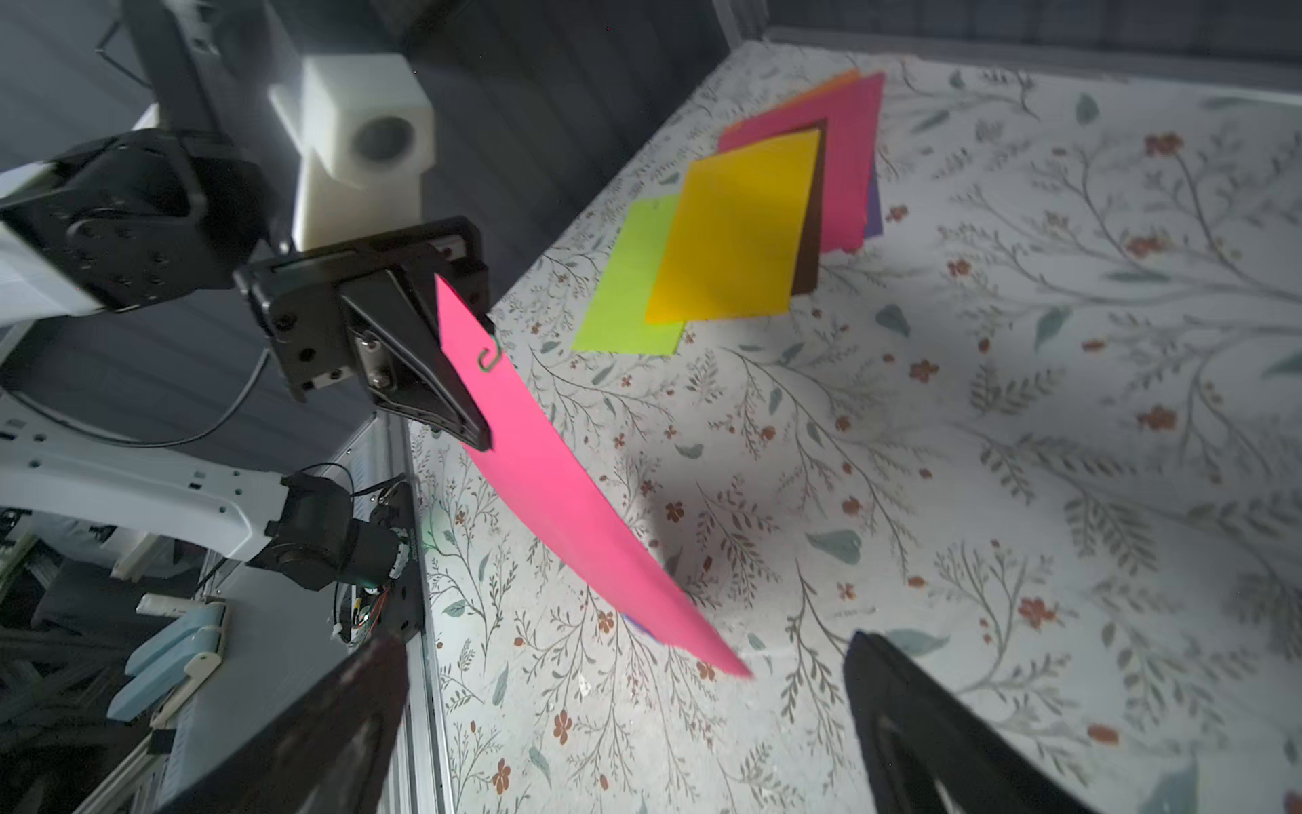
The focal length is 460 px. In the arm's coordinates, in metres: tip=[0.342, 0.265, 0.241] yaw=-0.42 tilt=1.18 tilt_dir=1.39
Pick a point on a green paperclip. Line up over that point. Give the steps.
Green paperclip: pixel (488, 359)
Spot straight below the gripper: (839, 732)
Offset right in the picture: about -0.052 m
Offset up in the picture: about 0.091 m
Picture right, in the arm's axes = (cos(yaw), sin(yaw)) = (cos(-0.42), sin(-0.42)) = (0.913, -0.408)
Picture up, in the arm's axes = (-sin(yaw), cos(yaw)) = (0.408, 0.913)
Move = offset right * picture right + offset up * picture up = -0.052 * (0.913, -0.408) + 0.091 * (0.408, 0.913) = (-0.010, 0.104) m
Goal = tip + move = (0.342, 0.265) + (-0.010, 0.104) = (0.332, 0.369) m
Length of the move = sqrt((-0.010)^2 + 0.104^2) = 0.104 m
Lined up to begin with (within 0.02 m)? 0.104 >= 0.02, so no
